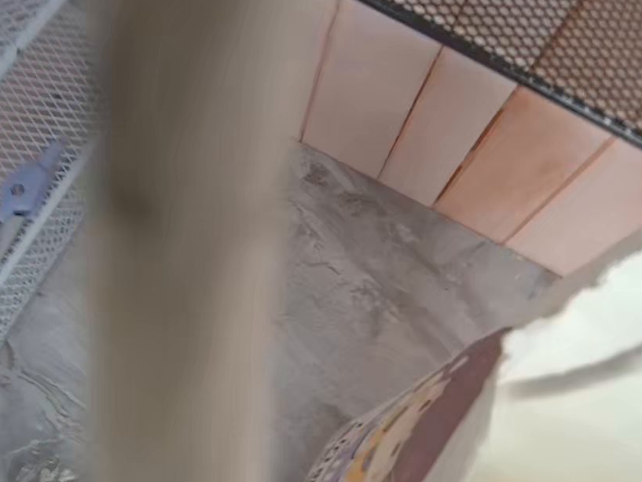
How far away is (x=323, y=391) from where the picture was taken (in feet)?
1.194

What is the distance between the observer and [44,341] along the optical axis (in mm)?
342

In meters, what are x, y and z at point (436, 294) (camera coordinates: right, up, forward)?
(0.089, -0.042, 0.414)

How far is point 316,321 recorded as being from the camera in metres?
0.385

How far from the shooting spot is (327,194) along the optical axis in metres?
0.432

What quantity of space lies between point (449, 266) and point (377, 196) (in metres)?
0.079

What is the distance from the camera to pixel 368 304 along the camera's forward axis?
1.309 feet

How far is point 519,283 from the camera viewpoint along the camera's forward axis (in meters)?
0.433

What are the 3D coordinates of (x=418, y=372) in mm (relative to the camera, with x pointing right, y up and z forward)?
(71, -93, 384)

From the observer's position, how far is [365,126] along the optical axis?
407mm

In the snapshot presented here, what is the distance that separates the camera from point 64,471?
31.0 centimetres

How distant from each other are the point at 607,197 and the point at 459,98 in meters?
0.121

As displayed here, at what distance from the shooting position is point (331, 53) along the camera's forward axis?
0.367 m

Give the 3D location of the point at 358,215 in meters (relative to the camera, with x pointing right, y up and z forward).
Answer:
(0.029, 0.016, 0.430)
